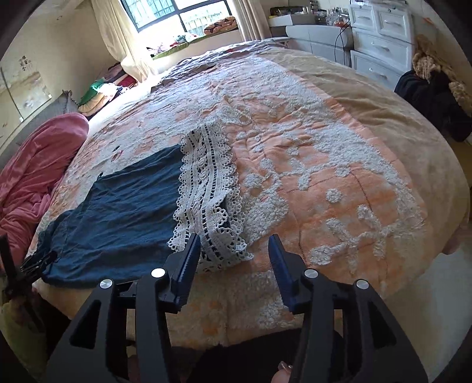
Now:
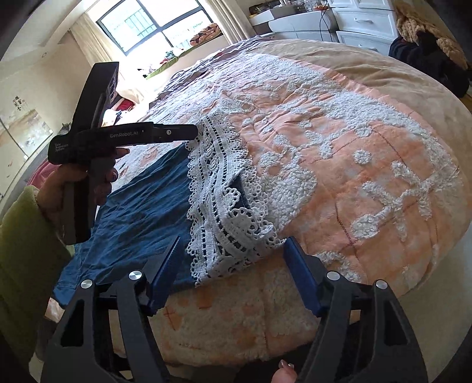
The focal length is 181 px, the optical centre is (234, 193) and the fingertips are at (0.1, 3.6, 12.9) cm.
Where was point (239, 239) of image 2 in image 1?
[220, 250]
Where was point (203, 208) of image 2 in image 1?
[190, 214]
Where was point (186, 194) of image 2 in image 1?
[175, 196]
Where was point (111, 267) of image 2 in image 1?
[99, 250]
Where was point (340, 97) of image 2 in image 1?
[332, 129]
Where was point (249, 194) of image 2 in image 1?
[231, 213]
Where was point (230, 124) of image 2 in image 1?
[225, 136]
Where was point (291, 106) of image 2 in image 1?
[284, 128]
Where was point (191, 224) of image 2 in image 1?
[176, 224]
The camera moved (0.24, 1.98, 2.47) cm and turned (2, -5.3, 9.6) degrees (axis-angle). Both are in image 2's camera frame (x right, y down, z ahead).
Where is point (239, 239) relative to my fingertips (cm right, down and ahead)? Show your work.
Same point in image 1: (220, 250)
Lens distortion: too large to triangulate
Depth: about 10.7 cm
Right of the camera = (x - centre x) * depth / focal length = (239 - 234) * 10.7 / 181 = 0.3 cm
Down from the camera = (y - centre y) * depth / focal length = (239 - 193) * 10.7 / 181 = 2.7 cm
Offset = (right, down, depth) - fingertips = (0.3, 2.7, 10.7) - (0.1, 3.6, 12.9) = (0.2, -0.9, -2.2) cm
Between the fingers? maybe
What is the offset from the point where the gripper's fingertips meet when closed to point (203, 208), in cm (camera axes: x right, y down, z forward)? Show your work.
Same point in image 1: (190, 214)
Lens distortion: small
Without the rotation = (190, 214) rotated by (-2, 5.3, -9.6) degrees = (212, 226)
Shift in y = 226 - 208 = 18 px
Pixels from centre = 226 - 193 = 33 px
Depth = (focal length * move down - pixels from centre * move ahead) / shift = (181 * 1.98 - 33 * 2.47) / 18 = (358.38 - 81.51) / 18 = 276.87 / 18 = 15.4 cm
Right of the camera = (x - centre x) * depth / focal length = (203 - 234) * 15.4 / 181 = -2.6 cm
Down from the camera = (y - centre y) * depth / focal length = (208 - 193) * 15.4 / 181 = 1.3 cm
Offset = (right, down, depth) - fingertips = (-2.6, 1.3, 15.4) - (0.1, 3.6, 12.9) = (-2.7, -2.3, 2.5) cm
Between the fingers? no
